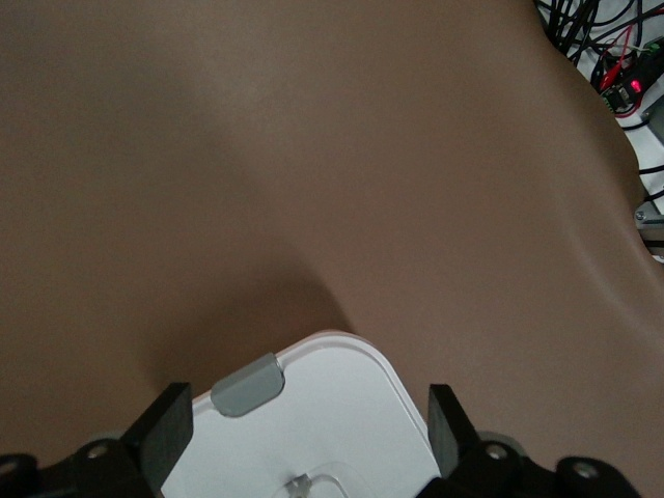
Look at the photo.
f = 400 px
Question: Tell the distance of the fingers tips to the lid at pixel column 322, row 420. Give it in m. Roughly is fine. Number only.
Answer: 0.21

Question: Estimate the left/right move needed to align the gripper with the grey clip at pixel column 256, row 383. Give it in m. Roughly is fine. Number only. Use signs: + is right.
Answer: -0.06

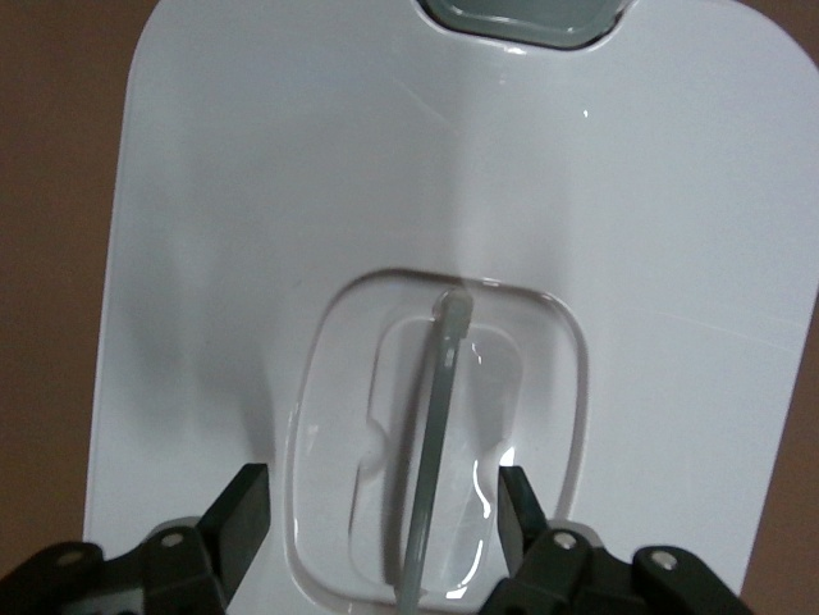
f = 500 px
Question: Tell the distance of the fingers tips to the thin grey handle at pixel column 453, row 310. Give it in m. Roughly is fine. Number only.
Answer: 0.07

